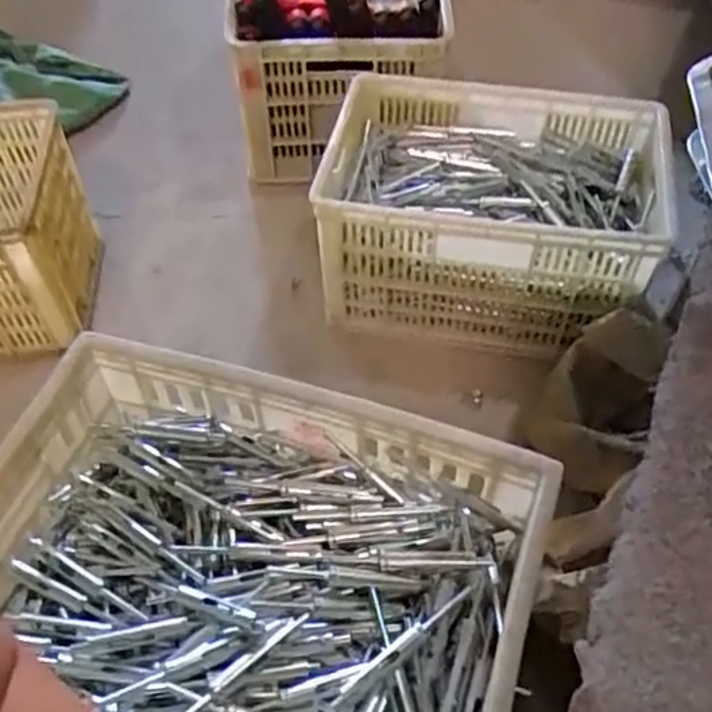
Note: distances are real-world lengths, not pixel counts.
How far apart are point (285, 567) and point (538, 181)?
2.283 ft

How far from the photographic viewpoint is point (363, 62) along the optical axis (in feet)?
3.811

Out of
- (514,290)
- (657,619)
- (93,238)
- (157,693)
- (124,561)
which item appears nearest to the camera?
(657,619)

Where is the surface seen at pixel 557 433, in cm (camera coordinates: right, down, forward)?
(27.4, 10.5, 102.4)

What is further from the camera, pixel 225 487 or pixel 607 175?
pixel 607 175

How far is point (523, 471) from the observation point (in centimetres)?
68.8

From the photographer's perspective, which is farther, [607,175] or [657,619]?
[607,175]

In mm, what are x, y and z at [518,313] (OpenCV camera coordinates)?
(231, -60, 1069)

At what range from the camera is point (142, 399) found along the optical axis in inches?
32.36

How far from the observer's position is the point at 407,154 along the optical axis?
110.3 cm

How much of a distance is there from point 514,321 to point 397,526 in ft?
1.510

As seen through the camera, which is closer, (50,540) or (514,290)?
(50,540)

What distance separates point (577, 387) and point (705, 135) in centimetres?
66.4

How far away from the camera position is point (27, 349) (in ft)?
3.563

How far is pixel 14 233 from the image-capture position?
0.917 meters

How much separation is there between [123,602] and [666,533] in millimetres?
518

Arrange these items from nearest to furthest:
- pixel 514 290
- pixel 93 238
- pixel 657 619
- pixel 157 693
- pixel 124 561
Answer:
pixel 657 619 → pixel 157 693 → pixel 124 561 → pixel 514 290 → pixel 93 238

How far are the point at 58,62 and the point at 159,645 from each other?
111.2 centimetres

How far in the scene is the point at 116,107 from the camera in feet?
4.746

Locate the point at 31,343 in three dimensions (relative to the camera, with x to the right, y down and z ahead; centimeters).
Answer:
(-46.5, -1.8, 108.0)

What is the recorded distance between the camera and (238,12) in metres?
1.237

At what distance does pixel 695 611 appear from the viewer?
333 mm

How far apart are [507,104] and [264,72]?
42.0cm
